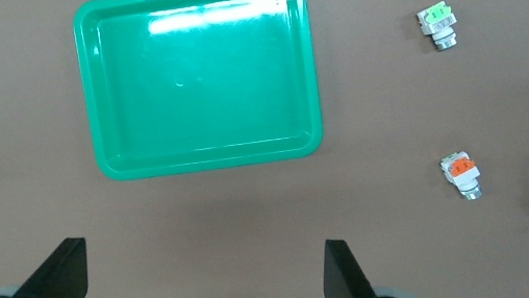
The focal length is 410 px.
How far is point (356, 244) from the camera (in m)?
0.61
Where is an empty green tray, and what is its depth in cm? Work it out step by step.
Location: (198, 76)
Opposite edges: (84, 95), (314, 60)
Apparent span = √((314 - 84)² + (95 - 60)²) = 233 px
Real span ≈ 33.0 cm
Depth = focal length · real span / apparent span = 410 · 33.0 / 233 = 58.1 cm
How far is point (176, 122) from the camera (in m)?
0.60
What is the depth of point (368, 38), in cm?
58.3
